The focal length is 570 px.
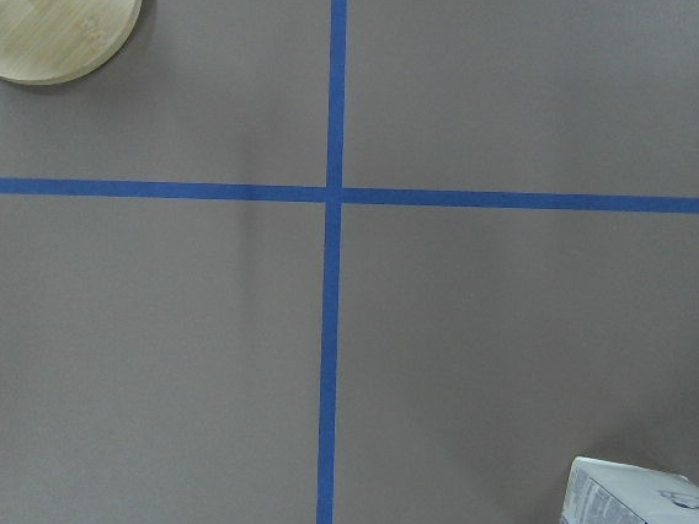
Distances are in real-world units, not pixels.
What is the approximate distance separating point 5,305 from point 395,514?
0.924ft

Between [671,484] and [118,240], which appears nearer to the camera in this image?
[671,484]

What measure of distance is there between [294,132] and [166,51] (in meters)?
0.099

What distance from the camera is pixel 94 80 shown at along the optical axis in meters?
0.377

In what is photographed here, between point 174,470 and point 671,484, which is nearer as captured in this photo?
point 671,484

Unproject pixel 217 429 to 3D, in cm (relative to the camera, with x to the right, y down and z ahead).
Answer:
(-8.4, 10.6, 36.3)

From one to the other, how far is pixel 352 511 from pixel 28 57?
35.3 cm

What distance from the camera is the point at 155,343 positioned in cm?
36.6

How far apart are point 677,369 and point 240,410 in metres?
0.280

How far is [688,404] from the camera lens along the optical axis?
358 mm

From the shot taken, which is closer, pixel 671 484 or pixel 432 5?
pixel 671 484

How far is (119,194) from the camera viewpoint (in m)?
0.372

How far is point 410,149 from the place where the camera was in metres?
0.370

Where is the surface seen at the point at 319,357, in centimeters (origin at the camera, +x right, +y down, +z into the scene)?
(-1.9, 6.1, 36.4)

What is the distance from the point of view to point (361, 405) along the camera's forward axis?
362 millimetres

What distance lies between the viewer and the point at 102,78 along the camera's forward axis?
0.377 m

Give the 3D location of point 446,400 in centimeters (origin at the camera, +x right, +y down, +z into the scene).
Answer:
(6.1, 8.8, 36.1)

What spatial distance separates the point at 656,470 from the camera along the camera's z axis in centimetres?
35.7

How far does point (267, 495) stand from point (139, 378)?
110 millimetres

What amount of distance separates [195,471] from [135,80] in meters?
0.253

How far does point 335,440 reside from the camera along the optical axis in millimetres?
361
